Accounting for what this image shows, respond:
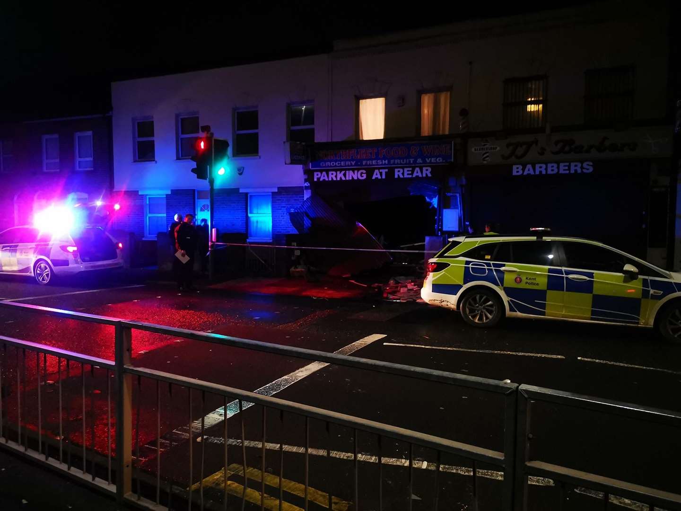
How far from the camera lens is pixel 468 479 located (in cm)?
381

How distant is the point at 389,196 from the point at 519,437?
46.9 ft

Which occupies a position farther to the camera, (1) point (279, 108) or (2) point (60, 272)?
(1) point (279, 108)

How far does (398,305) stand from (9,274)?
11089 millimetres

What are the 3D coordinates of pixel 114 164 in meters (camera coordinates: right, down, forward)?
(-8.69, -3.50, 20.89)

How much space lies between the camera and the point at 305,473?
276 cm

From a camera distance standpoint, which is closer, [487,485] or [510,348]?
[487,485]

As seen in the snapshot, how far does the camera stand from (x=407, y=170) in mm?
15281

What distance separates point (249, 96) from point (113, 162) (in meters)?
6.41

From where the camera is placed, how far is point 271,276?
1644 cm

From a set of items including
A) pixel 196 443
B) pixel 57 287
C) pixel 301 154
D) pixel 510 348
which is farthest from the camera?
pixel 301 154

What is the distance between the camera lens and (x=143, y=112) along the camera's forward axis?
20375 mm

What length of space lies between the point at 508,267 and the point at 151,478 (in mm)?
6508

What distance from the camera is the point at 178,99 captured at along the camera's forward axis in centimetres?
1966

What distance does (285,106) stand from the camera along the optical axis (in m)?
18.0

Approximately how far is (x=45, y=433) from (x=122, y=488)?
132 cm

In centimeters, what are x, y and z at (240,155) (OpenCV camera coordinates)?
(-344, -345, 1877)

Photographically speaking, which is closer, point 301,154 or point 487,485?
point 487,485

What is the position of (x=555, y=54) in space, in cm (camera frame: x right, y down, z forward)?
(578, -540, 1462)

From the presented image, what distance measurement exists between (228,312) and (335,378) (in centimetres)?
489

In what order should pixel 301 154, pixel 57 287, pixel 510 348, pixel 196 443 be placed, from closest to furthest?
pixel 196 443 < pixel 510 348 < pixel 57 287 < pixel 301 154

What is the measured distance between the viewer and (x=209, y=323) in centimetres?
938

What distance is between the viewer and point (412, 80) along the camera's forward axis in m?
16.3
